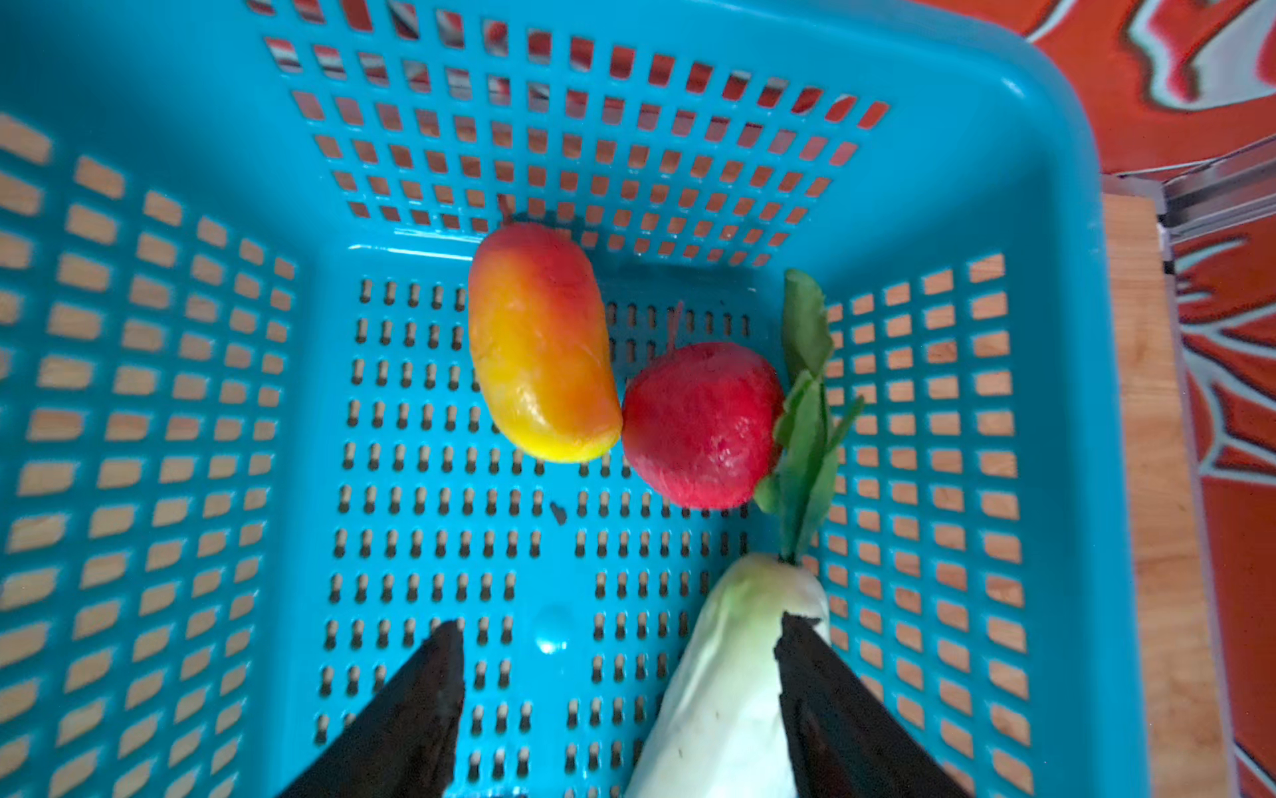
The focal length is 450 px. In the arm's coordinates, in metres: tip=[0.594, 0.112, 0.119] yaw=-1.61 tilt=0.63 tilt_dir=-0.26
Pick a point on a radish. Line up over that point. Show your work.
Radish: at (732, 657)
Where the gripper would land: (583, 550)
Gap right in the picture ≈ 0.044 m
Gap up in the picture ≈ -0.024 m
Picture right, in the arm's axes = (cos(yaw), sin(yaw)) = (cos(-1.61), sin(-1.61)) = (-0.039, -0.999)
Picture up, in the arm's axes = (-sin(yaw), cos(yaw)) = (0.999, -0.039)
Move = gap right * picture right + gap up * picture up = 0.044 * (-0.039, -0.999) + (-0.024) * (0.999, -0.039) = (-0.026, -0.043) m
Target = tip + move = (0.594, 0.112) + (-0.026, -0.043) = (0.568, 0.069) m
Length of the move = sqrt((-0.026)^2 + (-0.043)^2) = 0.050 m
Already lined up (within 0.02 m)? 0.050 >= 0.02, so no
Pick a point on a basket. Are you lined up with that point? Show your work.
Basket: at (173, 138)
Where the gripper would land: (583, 550)
Gap right in the picture ≈ -0.112 m
Gap up in the picture ≈ 0.113 m
Picture right, in the arm's axes = (cos(yaw), sin(yaw)) = (cos(-1.61), sin(-1.61)) = (-0.039, -0.999)
Picture up, in the arm's axes = (-sin(yaw), cos(yaw)) = (0.999, -0.039)
Move = gap right * picture right + gap up * picture up = -0.112 * (-0.039, -0.999) + 0.113 * (0.999, -0.039) = (0.117, 0.107) m
Target = tip + move = (0.594, 0.112) + (0.117, 0.107) = (0.711, 0.219) m
Length of the move = sqrt(0.117^2 + 0.107^2) = 0.159 m
Lined up (within 0.02 m)? 0.159 >= 0.02, so no
